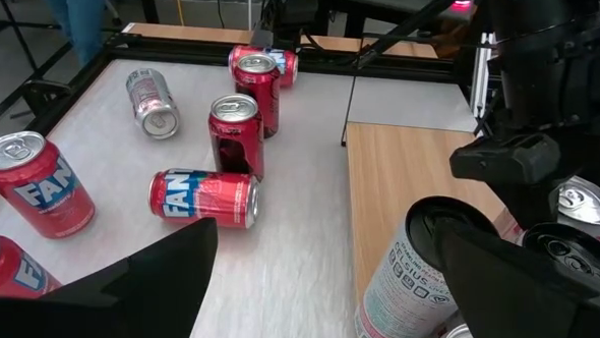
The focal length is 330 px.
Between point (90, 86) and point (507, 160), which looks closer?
point (507, 160)

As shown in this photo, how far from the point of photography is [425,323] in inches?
8.61

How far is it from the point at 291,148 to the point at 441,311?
0.353 m

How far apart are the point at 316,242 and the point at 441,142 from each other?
24.0cm

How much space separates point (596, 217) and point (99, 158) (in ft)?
1.866

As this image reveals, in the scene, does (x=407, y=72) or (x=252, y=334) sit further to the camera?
(x=407, y=72)

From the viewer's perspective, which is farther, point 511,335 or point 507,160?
point 507,160

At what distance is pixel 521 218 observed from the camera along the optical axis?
228 millimetres

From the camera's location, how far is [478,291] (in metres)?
0.084

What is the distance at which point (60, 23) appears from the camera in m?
1.508

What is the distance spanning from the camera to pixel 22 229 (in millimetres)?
388

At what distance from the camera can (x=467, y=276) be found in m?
0.089

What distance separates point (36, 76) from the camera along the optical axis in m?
1.991

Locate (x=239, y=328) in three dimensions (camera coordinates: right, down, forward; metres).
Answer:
(-0.062, 0.163, 0.332)

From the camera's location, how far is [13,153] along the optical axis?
1.021ft

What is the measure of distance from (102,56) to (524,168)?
28.77 inches

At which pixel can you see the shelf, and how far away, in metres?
[412,170], 0.443 metres

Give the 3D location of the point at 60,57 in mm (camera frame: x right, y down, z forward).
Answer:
(-1617, -752, 2170)
